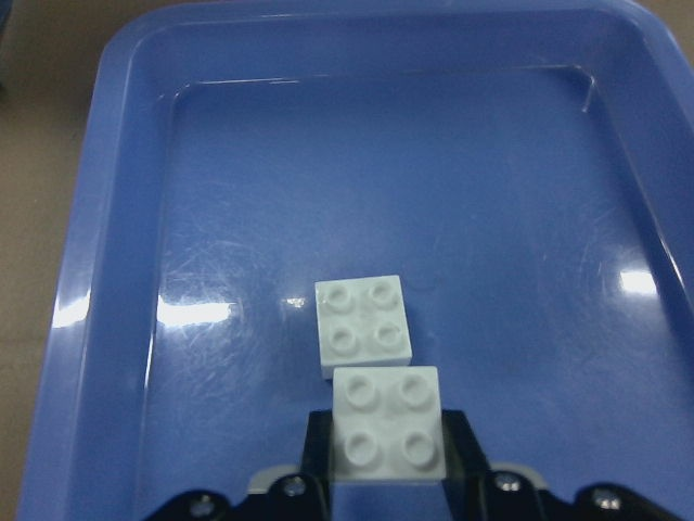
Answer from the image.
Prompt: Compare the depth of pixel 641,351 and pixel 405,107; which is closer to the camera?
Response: Pixel 641,351

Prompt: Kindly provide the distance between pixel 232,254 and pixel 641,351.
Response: 0.170 metres

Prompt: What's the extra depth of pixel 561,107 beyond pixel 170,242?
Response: 0.039 metres

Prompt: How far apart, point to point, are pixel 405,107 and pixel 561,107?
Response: 0.080 metres

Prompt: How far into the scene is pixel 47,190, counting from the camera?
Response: 0.230 metres

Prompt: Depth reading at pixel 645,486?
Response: 0.176 metres

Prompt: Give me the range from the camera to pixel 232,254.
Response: 0.215 metres

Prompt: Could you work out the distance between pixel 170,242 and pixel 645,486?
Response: 0.205 metres

